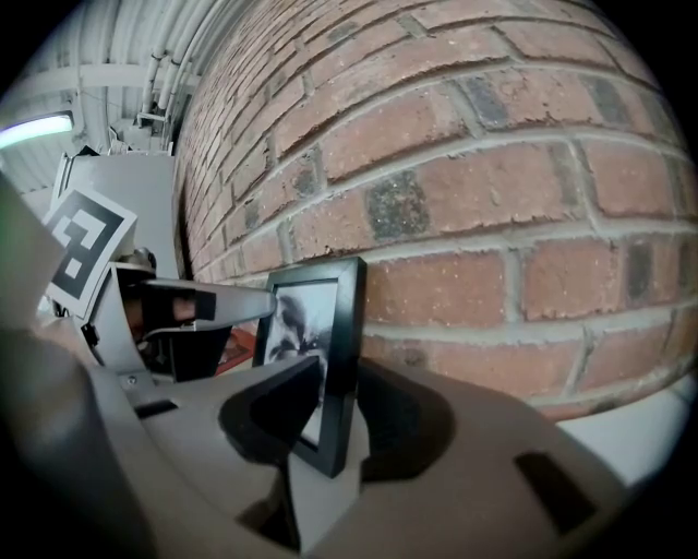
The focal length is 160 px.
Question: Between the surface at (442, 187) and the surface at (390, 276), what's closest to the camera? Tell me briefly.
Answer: The surface at (442, 187), by the look of it.

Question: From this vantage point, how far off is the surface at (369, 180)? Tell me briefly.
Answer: Somewhere near 10.5 centimetres.

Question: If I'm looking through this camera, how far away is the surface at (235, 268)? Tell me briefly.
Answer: About 26.4 centimetres.

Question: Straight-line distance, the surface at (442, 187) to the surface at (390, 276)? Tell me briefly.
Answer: Straight line: 6.6 centimetres.

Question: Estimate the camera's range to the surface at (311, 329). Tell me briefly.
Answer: About 12.3 centimetres.

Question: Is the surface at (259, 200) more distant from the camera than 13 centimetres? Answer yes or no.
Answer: yes

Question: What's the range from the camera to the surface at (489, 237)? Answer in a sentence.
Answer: The depth is 7.2 centimetres.

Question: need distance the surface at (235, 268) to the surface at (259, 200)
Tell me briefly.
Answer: Close to 14.2 centimetres.

